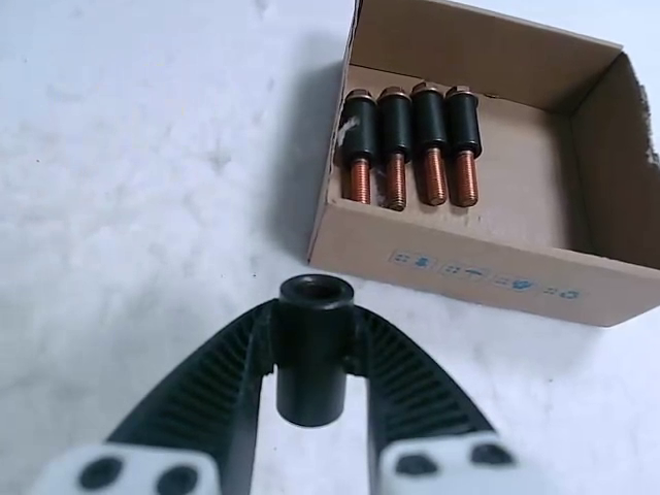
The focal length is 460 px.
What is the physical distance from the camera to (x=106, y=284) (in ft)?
0.638

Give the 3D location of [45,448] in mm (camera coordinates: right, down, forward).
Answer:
(-103, 70, 161)

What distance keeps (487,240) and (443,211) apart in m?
0.067

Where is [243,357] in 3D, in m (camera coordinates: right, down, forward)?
(-0.023, 0.025, 0.108)

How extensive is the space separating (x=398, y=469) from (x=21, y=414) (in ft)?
0.507

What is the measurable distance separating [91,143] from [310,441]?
17.5 centimetres

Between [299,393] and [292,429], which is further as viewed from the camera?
[292,429]

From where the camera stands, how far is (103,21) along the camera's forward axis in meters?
0.275

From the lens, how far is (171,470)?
72mm

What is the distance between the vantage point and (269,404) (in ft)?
0.596

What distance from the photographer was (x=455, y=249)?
182 mm

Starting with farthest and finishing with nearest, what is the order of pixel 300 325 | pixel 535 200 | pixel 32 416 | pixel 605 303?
1. pixel 535 200
2. pixel 605 303
3. pixel 32 416
4. pixel 300 325

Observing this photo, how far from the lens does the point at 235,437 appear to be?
0.278ft

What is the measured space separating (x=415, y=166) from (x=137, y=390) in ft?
0.552

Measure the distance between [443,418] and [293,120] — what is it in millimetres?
206

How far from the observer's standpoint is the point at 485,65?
10.52 inches

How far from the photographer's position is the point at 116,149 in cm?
23.0

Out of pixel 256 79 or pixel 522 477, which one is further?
pixel 256 79

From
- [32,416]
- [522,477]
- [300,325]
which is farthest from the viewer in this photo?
[32,416]

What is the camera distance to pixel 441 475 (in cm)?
7.3

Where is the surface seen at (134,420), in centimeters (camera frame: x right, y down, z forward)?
(-3.9, 3.2, 8.7)

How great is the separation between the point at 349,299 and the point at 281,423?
0.083 meters

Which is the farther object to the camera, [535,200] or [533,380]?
[535,200]
